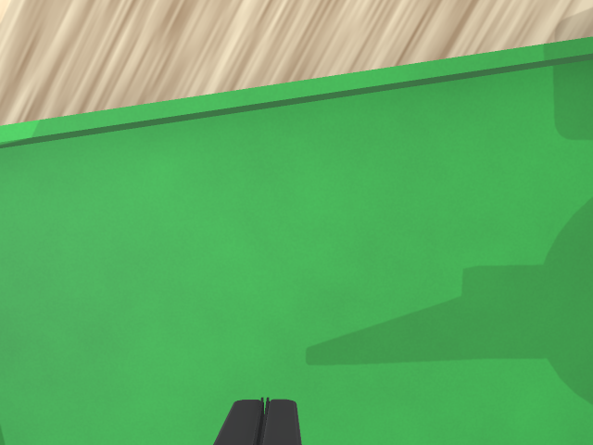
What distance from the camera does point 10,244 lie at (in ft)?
0.413

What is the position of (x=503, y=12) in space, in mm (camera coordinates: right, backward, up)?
(61, -122, 61)

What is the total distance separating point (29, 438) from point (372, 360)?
0.112 m

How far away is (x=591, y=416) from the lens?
13.3cm

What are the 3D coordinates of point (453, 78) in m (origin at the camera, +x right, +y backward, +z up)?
(0.044, -0.117, 0.041)

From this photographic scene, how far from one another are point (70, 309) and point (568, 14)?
0.569ft

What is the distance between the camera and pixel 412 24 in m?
0.122

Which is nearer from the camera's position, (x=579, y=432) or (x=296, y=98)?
(x=296, y=98)

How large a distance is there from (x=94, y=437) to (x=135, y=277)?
0.054 meters

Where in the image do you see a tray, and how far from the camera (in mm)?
[309, 259], 127 mm

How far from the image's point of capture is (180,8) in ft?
0.398

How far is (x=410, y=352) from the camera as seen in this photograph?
0.428 ft

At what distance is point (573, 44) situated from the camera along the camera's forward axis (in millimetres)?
110

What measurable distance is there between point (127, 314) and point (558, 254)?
134mm

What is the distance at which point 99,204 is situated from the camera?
0.125 m

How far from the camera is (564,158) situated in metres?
0.124
